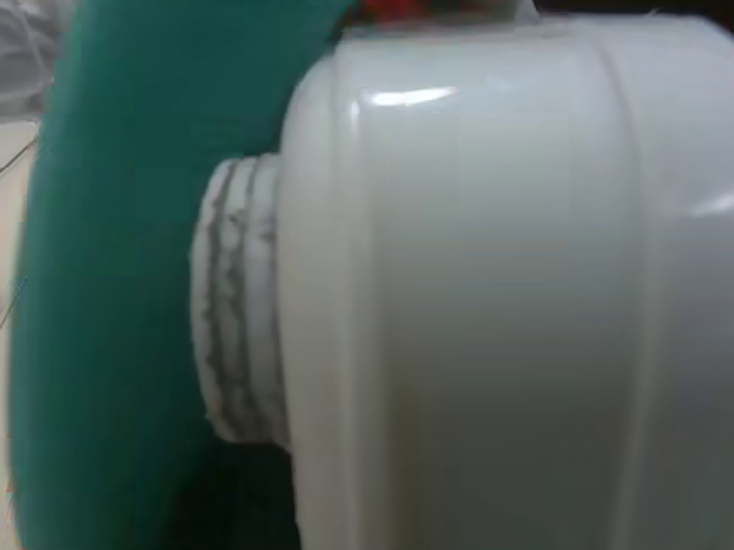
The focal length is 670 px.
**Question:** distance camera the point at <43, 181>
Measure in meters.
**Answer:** approx. 0.061 m

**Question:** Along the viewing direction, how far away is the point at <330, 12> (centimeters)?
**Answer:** approx. 6.6 cm

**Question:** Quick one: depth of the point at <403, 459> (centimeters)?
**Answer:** approx. 5.8 cm

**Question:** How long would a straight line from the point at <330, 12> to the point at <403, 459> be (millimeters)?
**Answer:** approx. 43 mm

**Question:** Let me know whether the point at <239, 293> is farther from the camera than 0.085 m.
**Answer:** nope

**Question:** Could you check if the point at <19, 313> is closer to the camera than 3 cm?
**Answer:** nope

